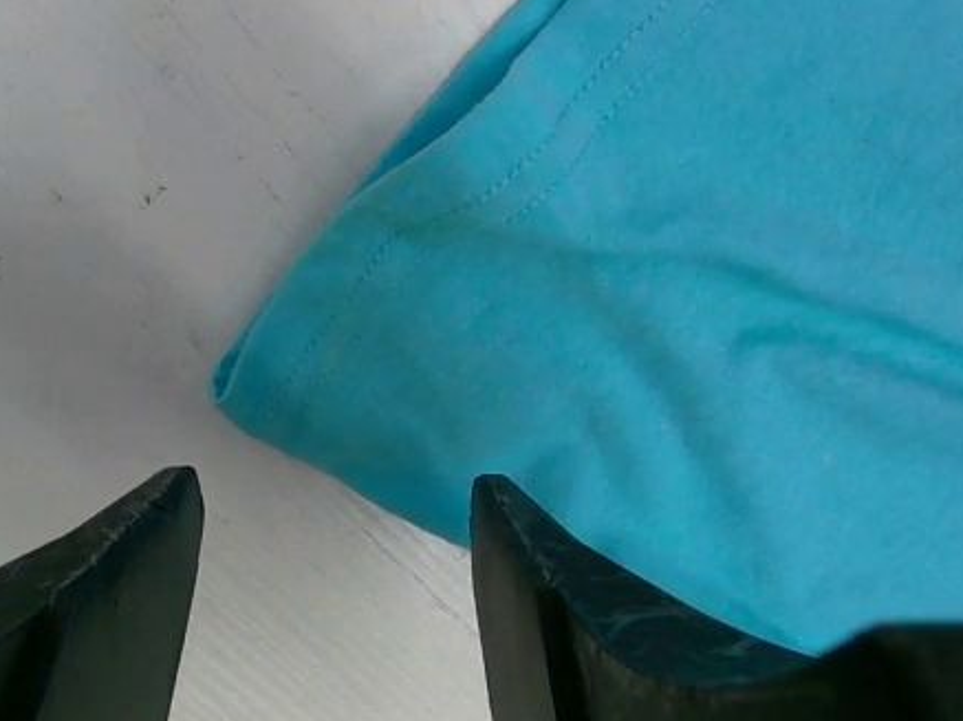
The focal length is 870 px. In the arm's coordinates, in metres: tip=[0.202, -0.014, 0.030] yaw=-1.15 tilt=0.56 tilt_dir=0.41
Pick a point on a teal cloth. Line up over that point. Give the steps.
Teal cloth: at (715, 263)
Spot straight below the gripper: (335, 448)
Gap right in the image ≈ 0.068 m
Gap up in the image ≈ 0.036 m
Image right, in the arm's axes = (cos(yaw), sin(yaw)) = (cos(-1.15), sin(-1.15)) = (0.408, -0.913)
Image up, in the arm's axes = (-sin(yaw), cos(yaw)) = (0.913, 0.408)
Move = gap right · image right + gap up · image up = 0.068 · (0.408, -0.913) + 0.036 · (0.913, 0.408) = (0.061, -0.047) m
Target = tip + move = (0.202, -0.014) + (0.061, -0.047) = (0.263, -0.061) m
Distance to move = √(0.061² + (-0.047)²) = 0.077 m
Lined up before moving (within 0.02 m)? 0.077 ≥ 0.02, so no
